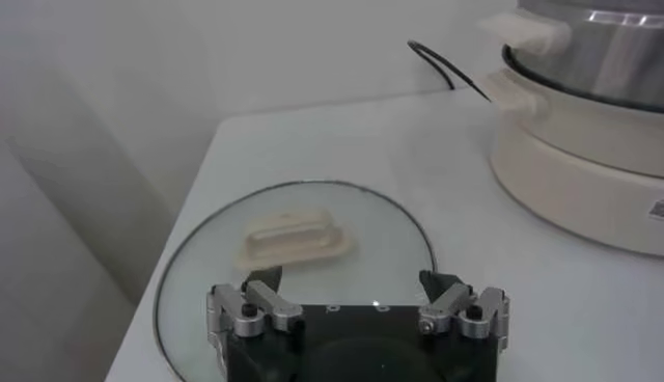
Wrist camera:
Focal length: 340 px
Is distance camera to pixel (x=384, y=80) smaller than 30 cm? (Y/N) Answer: N.
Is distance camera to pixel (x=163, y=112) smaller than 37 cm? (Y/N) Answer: N.
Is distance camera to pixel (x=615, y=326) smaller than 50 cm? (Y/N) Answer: Y.
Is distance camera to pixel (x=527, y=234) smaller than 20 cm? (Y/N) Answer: N.
